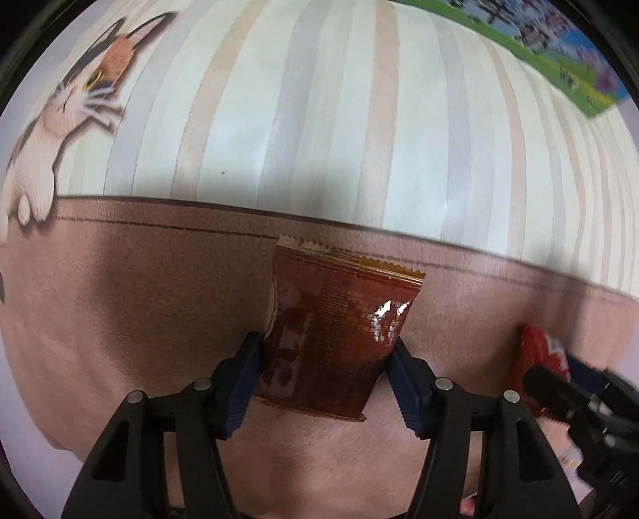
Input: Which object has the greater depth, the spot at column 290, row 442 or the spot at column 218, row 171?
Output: the spot at column 290, row 442
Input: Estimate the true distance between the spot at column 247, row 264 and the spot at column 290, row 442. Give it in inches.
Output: 4.3 inches
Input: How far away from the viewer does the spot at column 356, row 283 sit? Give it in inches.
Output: 3.5 inches
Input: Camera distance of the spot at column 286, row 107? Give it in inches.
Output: 3.8 inches
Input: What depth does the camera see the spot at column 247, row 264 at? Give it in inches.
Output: 4.1 inches
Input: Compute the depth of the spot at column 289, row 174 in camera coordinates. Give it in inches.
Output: 4.0 inches
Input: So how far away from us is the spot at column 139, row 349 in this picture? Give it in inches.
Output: 4.1 inches
